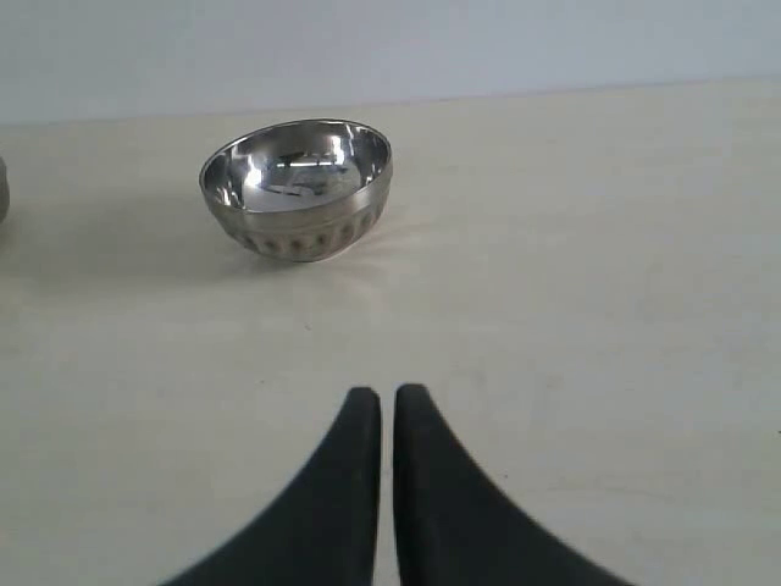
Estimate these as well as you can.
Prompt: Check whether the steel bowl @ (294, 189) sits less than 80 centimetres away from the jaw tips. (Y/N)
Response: Y

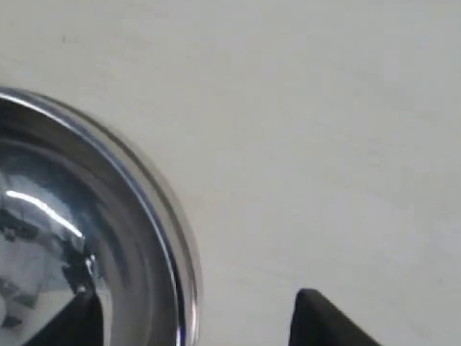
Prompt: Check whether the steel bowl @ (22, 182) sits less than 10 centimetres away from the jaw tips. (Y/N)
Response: Y

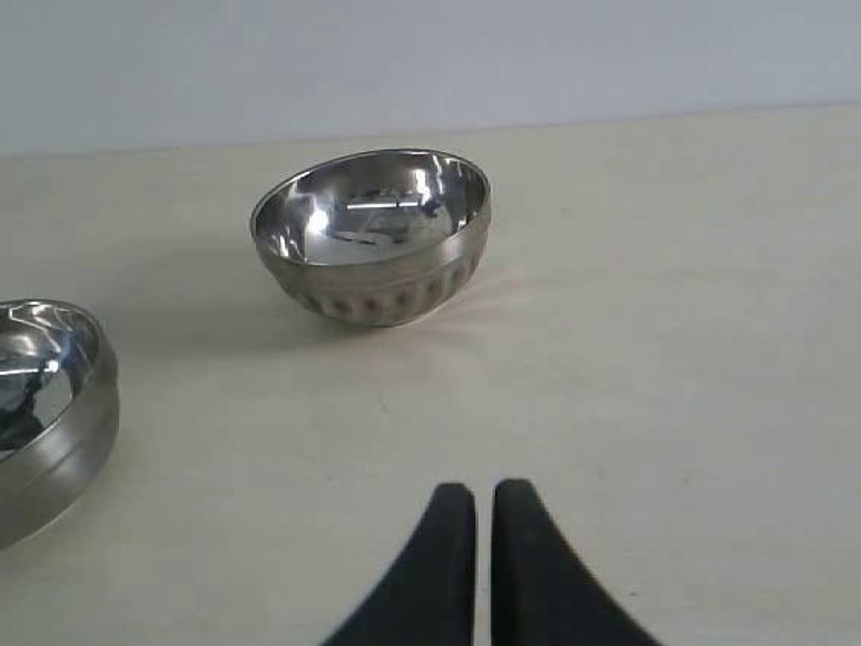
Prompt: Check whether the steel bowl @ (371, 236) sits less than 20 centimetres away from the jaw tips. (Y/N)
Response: N

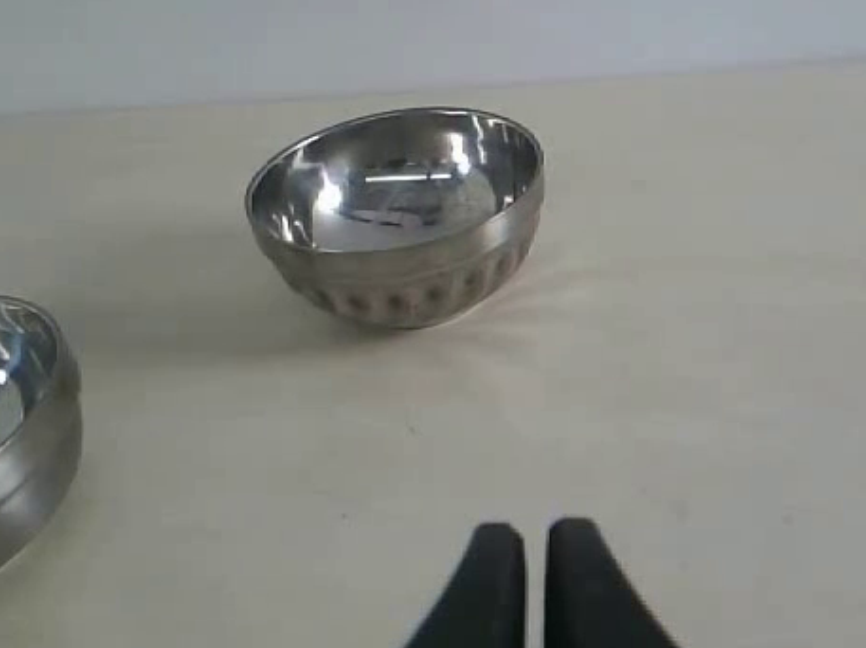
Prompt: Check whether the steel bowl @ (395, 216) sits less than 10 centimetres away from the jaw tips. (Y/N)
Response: N

